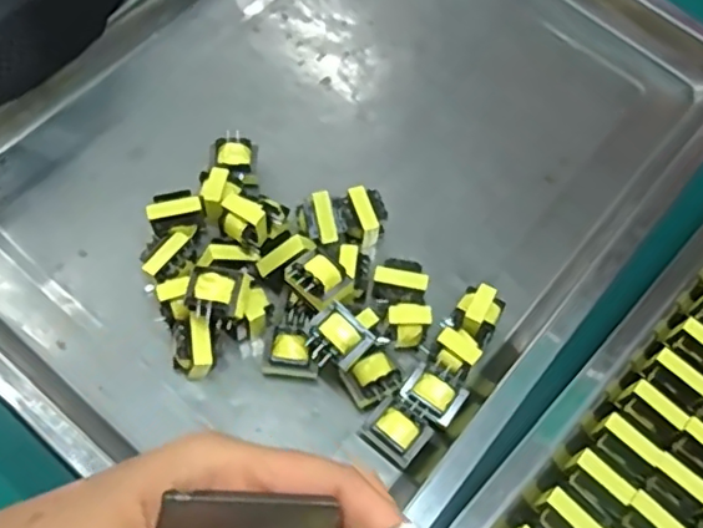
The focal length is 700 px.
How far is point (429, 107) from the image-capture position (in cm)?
39.3

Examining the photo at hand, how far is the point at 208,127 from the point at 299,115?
0.050 m

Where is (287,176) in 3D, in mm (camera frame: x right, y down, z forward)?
(-33, -45, 360)

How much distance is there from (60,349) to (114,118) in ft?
0.412

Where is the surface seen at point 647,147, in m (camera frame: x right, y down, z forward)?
(0.160, -0.063, 0.380)

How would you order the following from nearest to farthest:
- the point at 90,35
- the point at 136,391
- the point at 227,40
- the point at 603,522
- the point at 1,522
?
the point at 1,522, the point at 603,522, the point at 136,391, the point at 90,35, the point at 227,40

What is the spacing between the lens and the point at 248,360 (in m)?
0.314

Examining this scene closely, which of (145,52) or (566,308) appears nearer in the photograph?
(566,308)

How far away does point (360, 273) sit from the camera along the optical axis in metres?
0.318

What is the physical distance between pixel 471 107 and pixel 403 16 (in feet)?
0.243

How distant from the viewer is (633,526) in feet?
0.895

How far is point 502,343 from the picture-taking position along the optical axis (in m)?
0.324

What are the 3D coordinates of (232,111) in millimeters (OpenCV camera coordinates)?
(-64, -82, 375)

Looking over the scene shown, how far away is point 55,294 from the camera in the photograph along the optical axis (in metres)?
0.319

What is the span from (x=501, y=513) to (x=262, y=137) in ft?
0.715

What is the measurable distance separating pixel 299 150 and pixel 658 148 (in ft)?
0.634

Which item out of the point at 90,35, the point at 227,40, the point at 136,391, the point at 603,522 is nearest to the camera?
the point at 603,522

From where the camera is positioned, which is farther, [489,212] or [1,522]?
[489,212]

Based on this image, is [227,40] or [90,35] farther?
[227,40]

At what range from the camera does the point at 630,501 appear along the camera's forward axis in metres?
0.274

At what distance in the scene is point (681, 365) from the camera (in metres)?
0.300

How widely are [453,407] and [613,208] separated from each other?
0.461ft

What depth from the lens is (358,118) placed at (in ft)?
1.261
